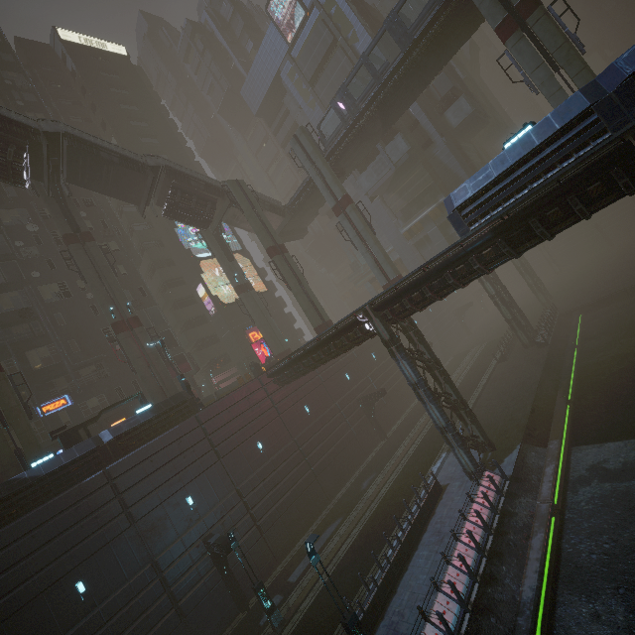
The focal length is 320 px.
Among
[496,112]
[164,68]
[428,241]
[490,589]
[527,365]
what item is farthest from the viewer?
[164,68]

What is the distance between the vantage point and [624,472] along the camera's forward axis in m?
14.8

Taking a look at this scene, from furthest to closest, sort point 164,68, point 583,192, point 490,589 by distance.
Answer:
point 164,68
point 490,589
point 583,192

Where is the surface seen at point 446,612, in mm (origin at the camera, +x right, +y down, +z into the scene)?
(4817, 10982, 11812)

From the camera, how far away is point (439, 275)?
631 inches

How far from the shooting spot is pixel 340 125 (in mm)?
29859

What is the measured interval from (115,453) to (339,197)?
87.4ft

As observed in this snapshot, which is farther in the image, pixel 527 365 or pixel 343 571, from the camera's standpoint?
pixel 527 365

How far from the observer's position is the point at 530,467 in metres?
17.9

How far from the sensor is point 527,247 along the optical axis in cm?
1349

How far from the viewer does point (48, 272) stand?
31562 millimetres

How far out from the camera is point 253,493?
23.1 meters

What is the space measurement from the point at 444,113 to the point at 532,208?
32.0m

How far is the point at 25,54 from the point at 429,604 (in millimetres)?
71622

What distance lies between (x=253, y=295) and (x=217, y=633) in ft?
90.8

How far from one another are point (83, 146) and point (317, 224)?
132 ft

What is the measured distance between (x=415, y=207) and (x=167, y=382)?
33855mm

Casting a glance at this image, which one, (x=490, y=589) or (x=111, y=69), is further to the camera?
(x=111, y=69)

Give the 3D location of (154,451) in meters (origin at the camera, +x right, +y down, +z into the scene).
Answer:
(-10.62, 8.75, 20.66)

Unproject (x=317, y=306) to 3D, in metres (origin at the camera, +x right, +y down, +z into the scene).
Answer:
(-0.05, -1.11, 30.95)

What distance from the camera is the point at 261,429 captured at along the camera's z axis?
84.5 feet

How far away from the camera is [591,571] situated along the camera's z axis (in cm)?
1184

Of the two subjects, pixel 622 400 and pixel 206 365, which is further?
pixel 206 365
